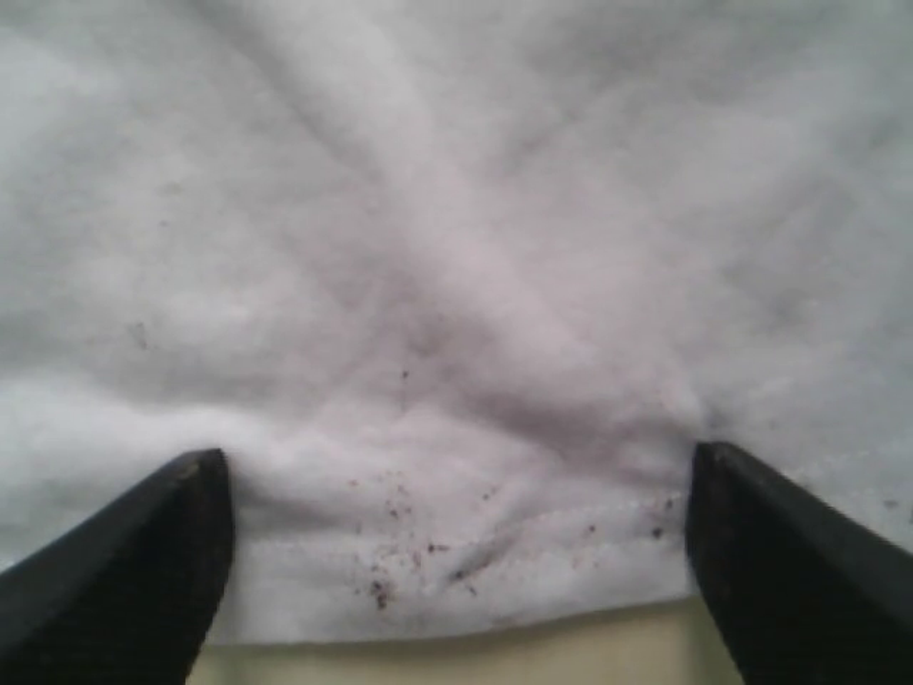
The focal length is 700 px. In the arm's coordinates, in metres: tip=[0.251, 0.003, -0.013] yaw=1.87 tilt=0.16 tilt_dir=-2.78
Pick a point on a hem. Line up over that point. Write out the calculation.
Hem: pixel (430, 572)
Spot straight below the gripper: (463, 497)
Error right in the image ≈ -0.006 m
Error up in the image ≈ -0.013 m
Image right, in the arm's axes = (cos(yaw), sin(yaw)) = (cos(1.87), sin(1.87)) = (-0.295, 0.956)
Image up, in the arm's axes = (-sin(yaw), cos(yaw)) = (-0.956, -0.295)
Move = error right × image right + error up × image up = -0.006 × (-0.295, 0.956) + (-0.013) × (-0.956, -0.295) = (0.014, -0.002) m
Goal = tip + move = (0.251, 0.003) + (0.014, -0.002) = (0.265, 0.001) m
Length of the move = √(0.014² + (-0.002)²) = 0.014 m
Lined up before the move (within 0.02 m)? 0.014 < 0.02, so yes
